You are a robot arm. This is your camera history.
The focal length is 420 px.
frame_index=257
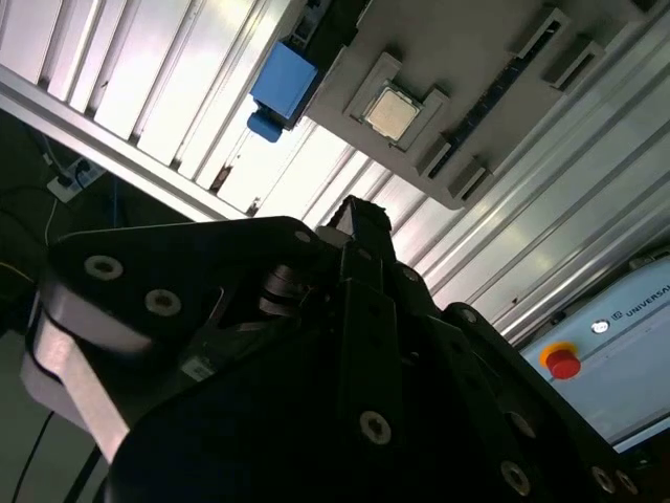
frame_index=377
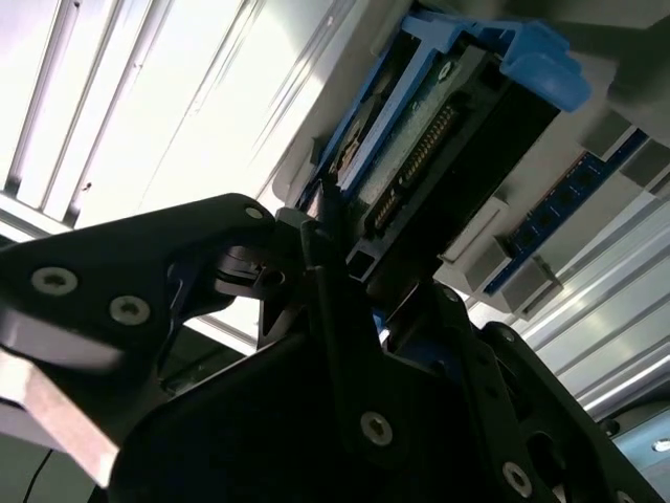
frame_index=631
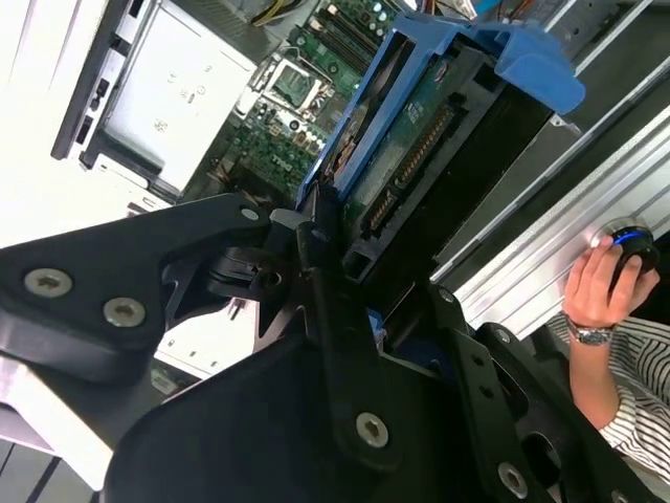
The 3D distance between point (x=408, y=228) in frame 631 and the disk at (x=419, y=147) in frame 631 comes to 22 mm.
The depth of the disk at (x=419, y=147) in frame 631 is 110 mm.
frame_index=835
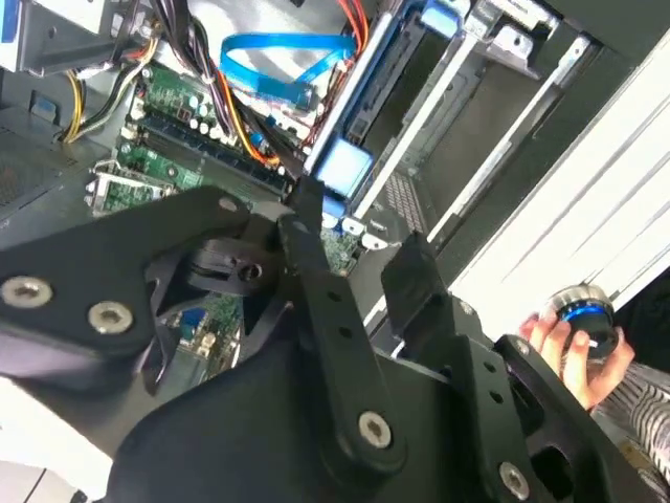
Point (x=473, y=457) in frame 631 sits 70 mm from the camera.
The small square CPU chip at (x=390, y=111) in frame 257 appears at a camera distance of 324 mm.
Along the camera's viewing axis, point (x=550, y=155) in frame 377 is 253 mm out.
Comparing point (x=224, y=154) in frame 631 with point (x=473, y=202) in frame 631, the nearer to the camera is point (x=473, y=202) in frame 631.
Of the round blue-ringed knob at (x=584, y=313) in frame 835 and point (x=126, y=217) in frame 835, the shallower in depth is point (x=126, y=217) in frame 835.
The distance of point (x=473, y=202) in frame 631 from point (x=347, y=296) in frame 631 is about 44 mm.
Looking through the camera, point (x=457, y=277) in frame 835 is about 237 mm away.
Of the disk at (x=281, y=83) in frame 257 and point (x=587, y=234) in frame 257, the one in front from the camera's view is the disk at (x=281, y=83) in frame 257.
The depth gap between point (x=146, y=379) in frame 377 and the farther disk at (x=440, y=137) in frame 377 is 38 mm.
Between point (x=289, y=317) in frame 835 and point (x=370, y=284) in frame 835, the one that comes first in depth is point (x=289, y=317) in frame 835.
